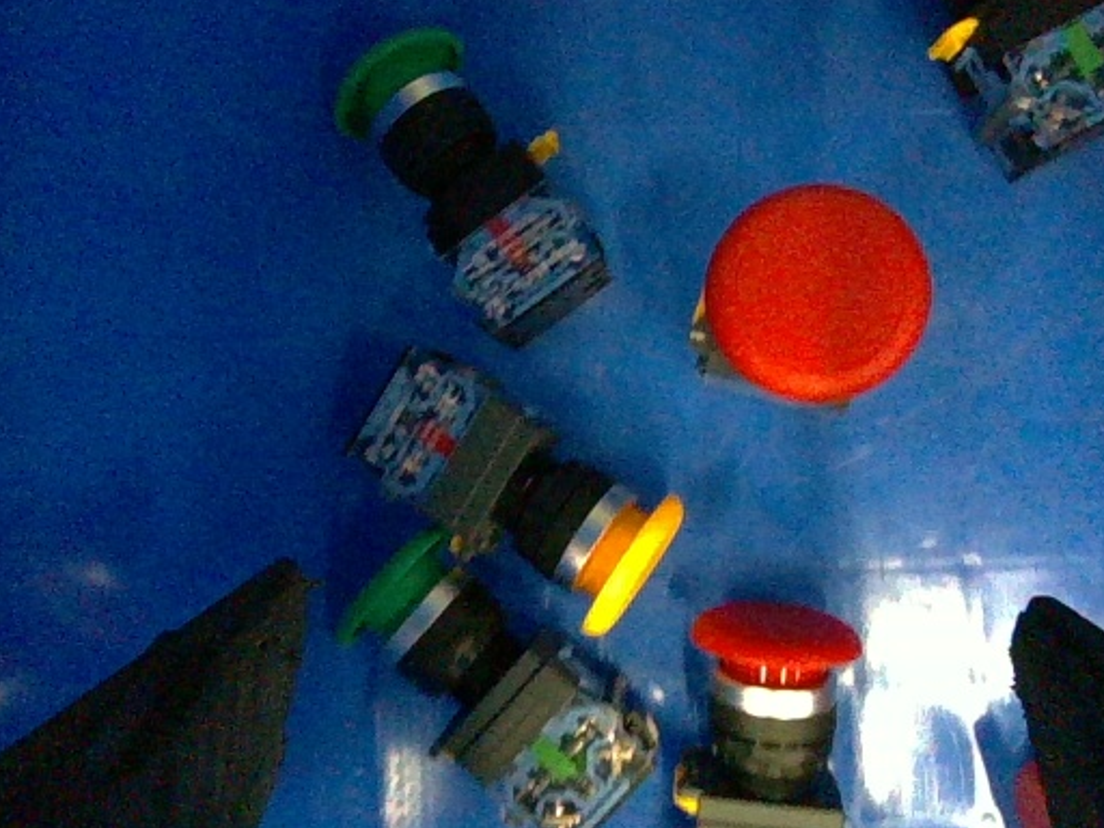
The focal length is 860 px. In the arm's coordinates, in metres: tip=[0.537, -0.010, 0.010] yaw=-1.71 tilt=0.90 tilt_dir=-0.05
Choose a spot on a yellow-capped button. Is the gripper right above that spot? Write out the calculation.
Yellow-capped button: pixel (632, 563)
Going straight down, the gripper lands at: (660, 673)
Offset right in the image ≈ -0.006 m
Offset up in the image ≈ 0.020 m
Image right, in the arm's axes = (cos(yaw), sin(yaw)) = (cos(-1.71), sin(-1.71)) = (-0.139, -0.990)
Image up, in the arm's axes = (-sin(yaw), cos(yaw)) = (0.990, -0.139)
Move = offset right * image right + offset up * image up = -0.006 * (-0.139, -0.990) + 0.020 * (0.990, -0.139) = (0.021, 0.003) m
Goal = tip + move = (0.537, -0.010) + (0.021, 0.003) = (0.558, -0.007) m
Distance to move = sqrt(0.021^2 + 0.003^2) = 0.021 m
Lined up (within 0.02 m)? 0.021 >= 0.02, so no
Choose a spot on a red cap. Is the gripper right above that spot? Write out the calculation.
Red cap: pixel (816, 296)
Going straight down, the gripper lands at: (660, 673)
Offset right in the image ≈ 0.027 m
Offset up in the image ≈ 0.052 m
Image right, in the arm's axes = (cos(yaw), sin(yaw)) = (cos(-1.71), sin(-1.71)) = (-0.139, -0.990)
Image up, in the arm's axes = (-sin(yaw), cos(yaw)) = (0.990, -0.139)
Move = offset right * image right + offset up * image up = 0.027 * (-0.139, -0.990) + 0.052 * (0.990, -0.139) = (0.048, -0.034) m
Goal = tip + move = (0.537, -0.010) + (0.048, -0.034) = (0.585, -0.044) m
Distance to move = sqrt(0.048^2 + (-0.034)^2) = 0.059 m
Lined up (within 0.02 m)? 0.059 >= 0.02, so no
